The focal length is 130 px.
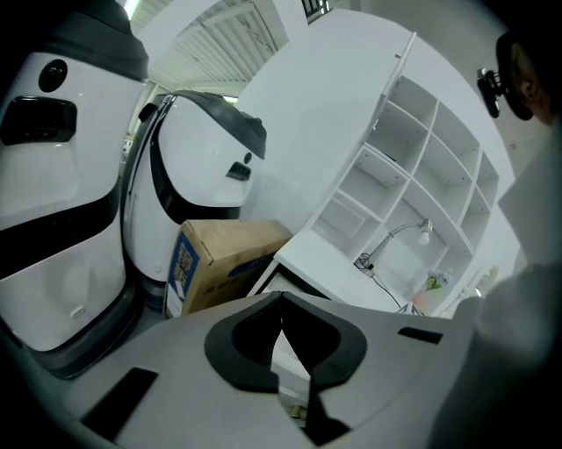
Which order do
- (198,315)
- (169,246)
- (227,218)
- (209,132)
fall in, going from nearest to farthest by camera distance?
(198,315) → (209,132) → (169,246) → (227,218)

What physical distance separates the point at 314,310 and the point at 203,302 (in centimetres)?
45.8

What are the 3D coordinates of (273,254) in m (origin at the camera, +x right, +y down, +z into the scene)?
(-0.027, 0.133, 0.618)

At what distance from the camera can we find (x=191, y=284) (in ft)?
1.012

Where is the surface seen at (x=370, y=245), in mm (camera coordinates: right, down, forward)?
(568, 121, 732)

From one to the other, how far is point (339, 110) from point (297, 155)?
0.451 meters

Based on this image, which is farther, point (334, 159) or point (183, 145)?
point (334, 159)

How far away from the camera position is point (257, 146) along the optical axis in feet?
1.808

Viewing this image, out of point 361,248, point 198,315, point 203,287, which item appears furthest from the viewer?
point 361,248

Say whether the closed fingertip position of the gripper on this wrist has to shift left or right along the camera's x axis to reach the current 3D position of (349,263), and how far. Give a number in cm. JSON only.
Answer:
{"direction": "right", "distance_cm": 32.9}

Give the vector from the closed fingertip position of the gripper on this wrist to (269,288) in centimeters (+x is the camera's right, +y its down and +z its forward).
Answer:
(-3.6, 11.8, 24.1)

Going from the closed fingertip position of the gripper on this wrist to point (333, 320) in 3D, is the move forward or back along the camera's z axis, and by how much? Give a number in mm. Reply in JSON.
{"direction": "back", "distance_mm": 49}

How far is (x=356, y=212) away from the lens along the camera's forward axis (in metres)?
0.743

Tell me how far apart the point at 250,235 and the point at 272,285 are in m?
0.191

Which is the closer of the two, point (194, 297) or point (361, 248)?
point (194, 297)

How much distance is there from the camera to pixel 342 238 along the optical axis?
30.65 inches

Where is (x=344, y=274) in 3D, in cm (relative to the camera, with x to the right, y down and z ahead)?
(21.9, 16.2, 40.4)

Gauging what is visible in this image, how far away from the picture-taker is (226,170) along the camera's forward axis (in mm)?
471

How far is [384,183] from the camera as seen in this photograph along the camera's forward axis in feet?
2.105

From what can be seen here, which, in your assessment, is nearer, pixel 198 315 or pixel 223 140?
pixel 198 315

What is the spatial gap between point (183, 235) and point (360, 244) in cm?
71.9

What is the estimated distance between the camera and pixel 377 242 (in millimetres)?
720

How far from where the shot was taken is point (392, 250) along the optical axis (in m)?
0.699

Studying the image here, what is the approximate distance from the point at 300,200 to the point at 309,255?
0.530 meters

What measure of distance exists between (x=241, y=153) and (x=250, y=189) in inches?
18.37

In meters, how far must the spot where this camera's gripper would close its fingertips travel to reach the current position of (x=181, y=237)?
0.337

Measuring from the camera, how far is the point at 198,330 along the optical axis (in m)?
0.052
